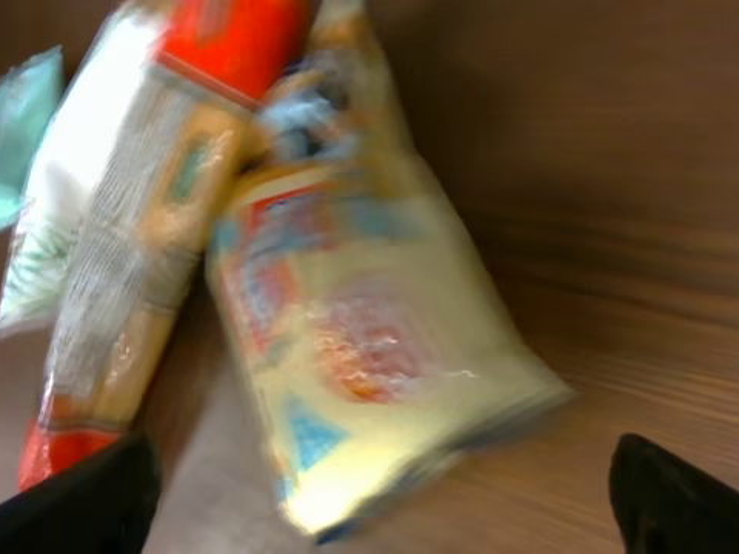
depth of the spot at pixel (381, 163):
17.3 centimetres
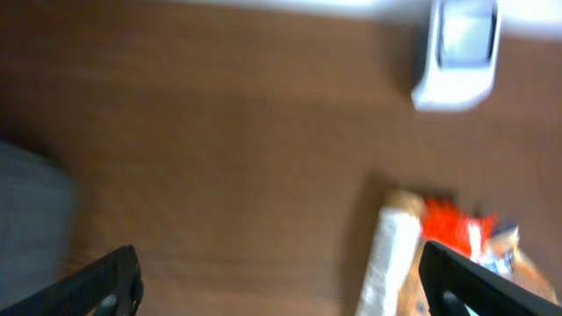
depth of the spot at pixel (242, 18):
42.9 centimetres
